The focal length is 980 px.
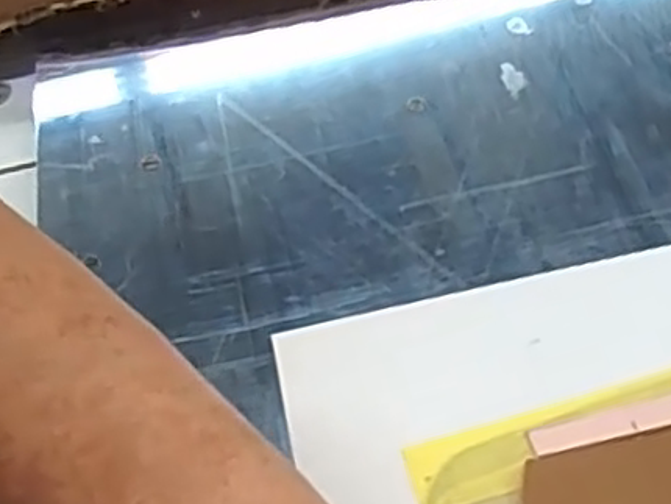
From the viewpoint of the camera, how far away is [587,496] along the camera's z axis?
1.091 feet

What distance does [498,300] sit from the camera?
14.78 inches

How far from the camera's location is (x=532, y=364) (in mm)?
361

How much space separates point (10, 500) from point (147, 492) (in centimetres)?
4.2

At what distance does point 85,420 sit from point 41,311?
3.7 cm

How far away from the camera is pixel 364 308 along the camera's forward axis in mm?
379

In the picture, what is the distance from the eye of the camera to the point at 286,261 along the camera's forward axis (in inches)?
15.57

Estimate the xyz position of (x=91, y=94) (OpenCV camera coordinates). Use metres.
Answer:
(-0.551, -0.354, 2.159)

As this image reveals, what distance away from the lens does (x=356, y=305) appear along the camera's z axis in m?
0.379

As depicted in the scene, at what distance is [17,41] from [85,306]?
0.221 metres

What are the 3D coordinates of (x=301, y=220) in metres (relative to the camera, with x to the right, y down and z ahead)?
(-0.014, -0.013, 0.407)

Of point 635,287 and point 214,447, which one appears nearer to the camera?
point 214,447

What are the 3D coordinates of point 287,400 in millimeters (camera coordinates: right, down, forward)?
(-18, 52, 361)

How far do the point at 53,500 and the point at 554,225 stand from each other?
8.50 inches

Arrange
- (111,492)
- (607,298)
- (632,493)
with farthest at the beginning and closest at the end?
(607,298) → (632,493) → (111,492)

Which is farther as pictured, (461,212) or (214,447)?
(461,212)

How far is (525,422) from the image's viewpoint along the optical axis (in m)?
0.349

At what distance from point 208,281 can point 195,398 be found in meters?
0.103

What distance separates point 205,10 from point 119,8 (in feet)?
0.138

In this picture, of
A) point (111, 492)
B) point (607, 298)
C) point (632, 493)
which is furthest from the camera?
point (607, 298)

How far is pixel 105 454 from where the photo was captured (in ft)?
0.904

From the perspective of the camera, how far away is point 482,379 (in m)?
0.359

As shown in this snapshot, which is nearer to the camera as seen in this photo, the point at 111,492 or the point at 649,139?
the point at 111,492
